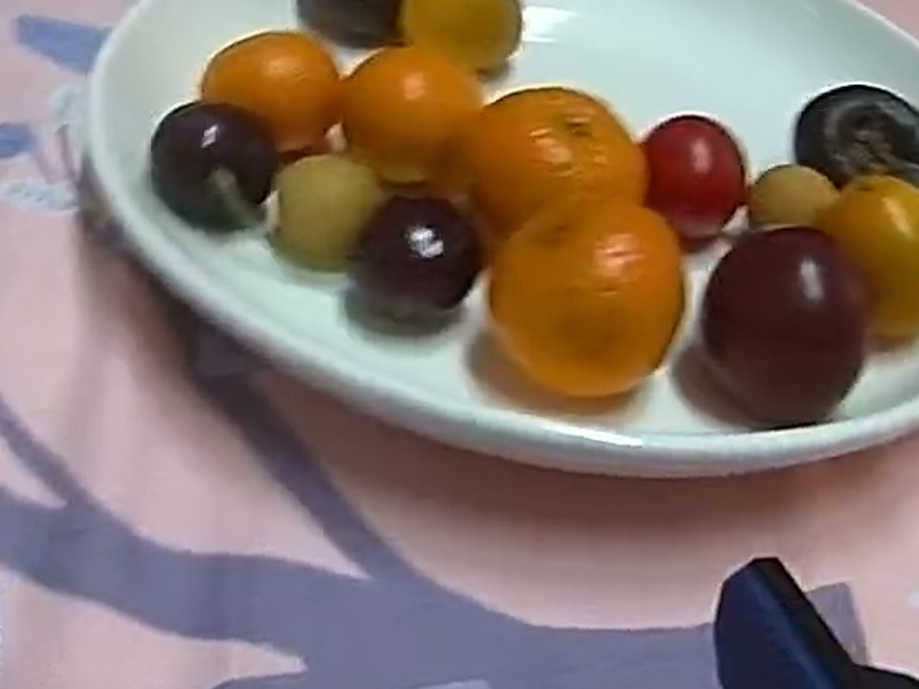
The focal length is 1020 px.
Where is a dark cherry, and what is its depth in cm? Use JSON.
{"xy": [418, 249], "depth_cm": 21.0}
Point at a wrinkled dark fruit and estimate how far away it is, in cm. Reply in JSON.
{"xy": [206, 151], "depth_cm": 23.0}
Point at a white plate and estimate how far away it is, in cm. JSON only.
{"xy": [649, 17], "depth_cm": 33.5}
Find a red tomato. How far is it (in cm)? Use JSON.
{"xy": [695, 166], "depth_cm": 23.4}
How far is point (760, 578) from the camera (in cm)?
10.6
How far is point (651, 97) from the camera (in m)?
0.305
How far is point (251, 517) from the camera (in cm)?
19.3
